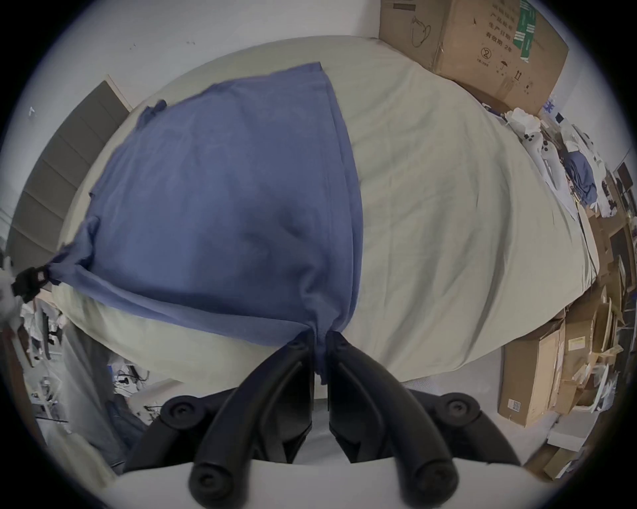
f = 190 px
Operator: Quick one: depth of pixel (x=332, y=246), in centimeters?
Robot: 14.0 centimeters
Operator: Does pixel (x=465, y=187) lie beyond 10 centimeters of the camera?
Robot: yes
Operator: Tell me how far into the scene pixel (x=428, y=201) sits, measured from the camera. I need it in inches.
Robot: 6.0 inches
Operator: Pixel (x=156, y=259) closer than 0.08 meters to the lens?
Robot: no
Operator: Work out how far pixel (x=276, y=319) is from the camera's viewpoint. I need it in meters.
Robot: 0.130 meters
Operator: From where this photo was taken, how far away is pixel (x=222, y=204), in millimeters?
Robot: 157 millimeters
